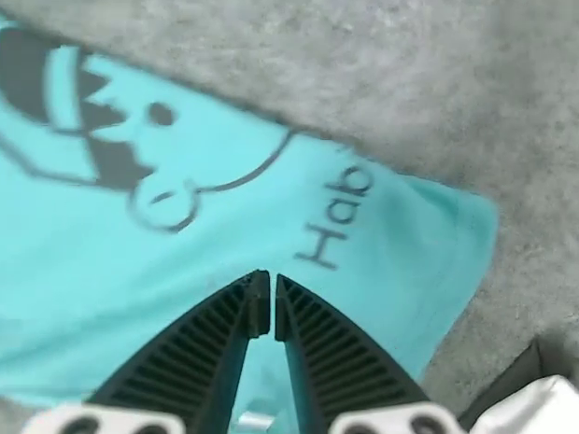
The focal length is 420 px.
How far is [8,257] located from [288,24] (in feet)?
0.492

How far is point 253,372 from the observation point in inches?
7.82

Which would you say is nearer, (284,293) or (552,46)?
(284,293)

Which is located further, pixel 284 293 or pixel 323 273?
pixel 323 273

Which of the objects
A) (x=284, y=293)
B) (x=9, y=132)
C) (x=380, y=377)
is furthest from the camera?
(x=9, y=132)

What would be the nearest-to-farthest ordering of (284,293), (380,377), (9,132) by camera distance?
(380,377) < (284,293) < (9,132)

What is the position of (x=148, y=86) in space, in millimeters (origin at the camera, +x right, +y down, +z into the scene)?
(-56, -52, 169)

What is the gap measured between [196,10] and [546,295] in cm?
20.4

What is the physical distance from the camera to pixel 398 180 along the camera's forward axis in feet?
0.571

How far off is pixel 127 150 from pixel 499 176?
0.528ft

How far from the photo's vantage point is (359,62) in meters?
0.173

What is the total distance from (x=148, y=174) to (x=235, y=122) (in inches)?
1.58

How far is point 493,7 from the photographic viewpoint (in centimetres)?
17.3

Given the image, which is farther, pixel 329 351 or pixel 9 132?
pixel 9 132

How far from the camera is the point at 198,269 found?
0.176m

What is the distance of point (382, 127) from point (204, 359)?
4.96 inches

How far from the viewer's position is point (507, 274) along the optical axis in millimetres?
200

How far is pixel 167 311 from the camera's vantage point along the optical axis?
0.588 ft

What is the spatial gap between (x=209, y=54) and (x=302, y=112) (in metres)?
0.043

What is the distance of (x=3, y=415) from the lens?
0.646 feet

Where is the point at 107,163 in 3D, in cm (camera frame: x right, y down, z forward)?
(-7.4, -2.2, 17.3)

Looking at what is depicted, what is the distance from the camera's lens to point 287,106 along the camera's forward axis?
0.574 ft

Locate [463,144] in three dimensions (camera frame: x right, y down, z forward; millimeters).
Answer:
(77, -32, 184)
